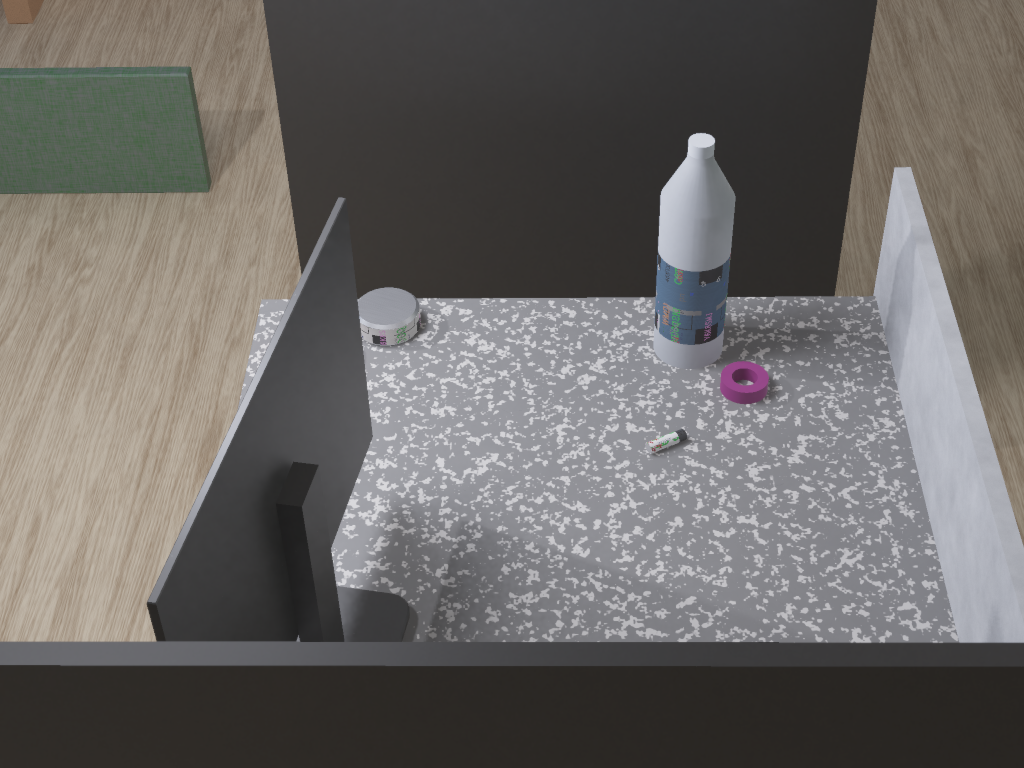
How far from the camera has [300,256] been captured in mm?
2488

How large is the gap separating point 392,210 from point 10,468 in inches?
36.77

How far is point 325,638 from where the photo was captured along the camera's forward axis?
5.174ft

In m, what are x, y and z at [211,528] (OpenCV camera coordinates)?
(-0.244, 0.117, 1.286)

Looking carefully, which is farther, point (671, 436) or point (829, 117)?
point (829, 117)

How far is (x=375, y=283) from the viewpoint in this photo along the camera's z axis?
2.521 meters

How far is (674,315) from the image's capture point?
1945 mm

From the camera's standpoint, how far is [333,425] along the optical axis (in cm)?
161.8

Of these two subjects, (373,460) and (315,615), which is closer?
(315,615)

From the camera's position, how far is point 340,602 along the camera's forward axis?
5.606 ft

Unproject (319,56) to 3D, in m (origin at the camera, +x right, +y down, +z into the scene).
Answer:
(-0.273, -0.465, 2.249)

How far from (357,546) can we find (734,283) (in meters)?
0.958

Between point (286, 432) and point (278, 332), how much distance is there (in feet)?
0.331

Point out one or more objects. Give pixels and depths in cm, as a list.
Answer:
- can (388, 316): 203.0 cm
- battery (666, 441): 188.0 cm

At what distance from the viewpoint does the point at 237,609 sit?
4.514 feet

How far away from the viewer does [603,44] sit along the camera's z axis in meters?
2.227

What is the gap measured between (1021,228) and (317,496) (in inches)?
88.81

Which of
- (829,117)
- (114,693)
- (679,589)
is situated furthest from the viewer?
(829,117)
